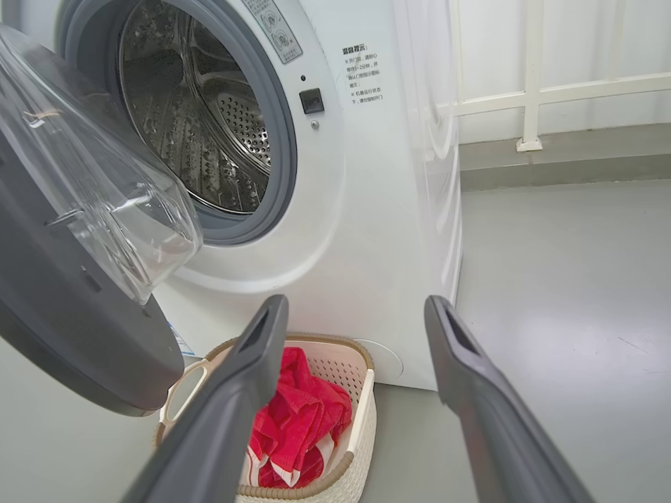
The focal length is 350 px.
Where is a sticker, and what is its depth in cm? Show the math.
Location: (362, 65)
Edges: (344, 76), (380, 71)
Apparent size = √((380 − 344)² + (76 − 71)²) = 36 px
Real size ≈ 3.3 cm
Depth = focal length × real size / apparent size = 350 × 3.3 / 36 = 32.1 cm
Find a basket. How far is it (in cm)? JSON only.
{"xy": [340, 363], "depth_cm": 57.1}
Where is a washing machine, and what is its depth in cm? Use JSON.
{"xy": [284, 92], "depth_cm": 36.9}
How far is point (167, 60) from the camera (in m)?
0.706
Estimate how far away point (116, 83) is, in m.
0.508
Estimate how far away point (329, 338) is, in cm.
56.0
